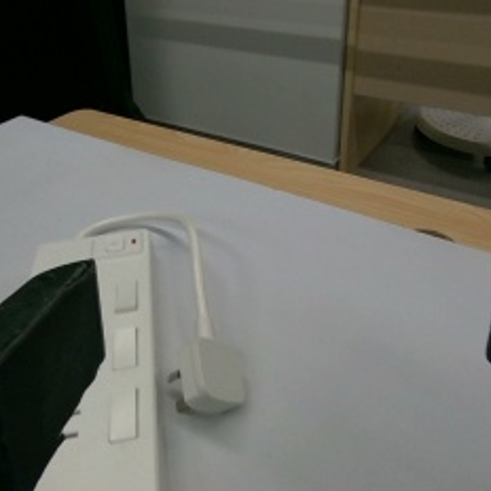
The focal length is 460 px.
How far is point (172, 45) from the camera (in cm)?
166.0
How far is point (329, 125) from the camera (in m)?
1.53
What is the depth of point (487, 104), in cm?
127.2
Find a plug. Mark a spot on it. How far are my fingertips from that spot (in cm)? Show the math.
Where the fingertips would meet: at (291, 284), depth ≈ 11.2 cm
Plug: at (210, 373), depth ≈ 24.2 cm
Forward = object depth - fingertip depth = 24.2 - 11.2 = 13.0 cm
Right of the fingertips ≈ -3.2 cm
Down from the fingertips ≈ 5.7 cm
Total distance = √(forward² + right² + down²) = √(13.0² + (-3.2)² + 5.7²) = 14.6 cm
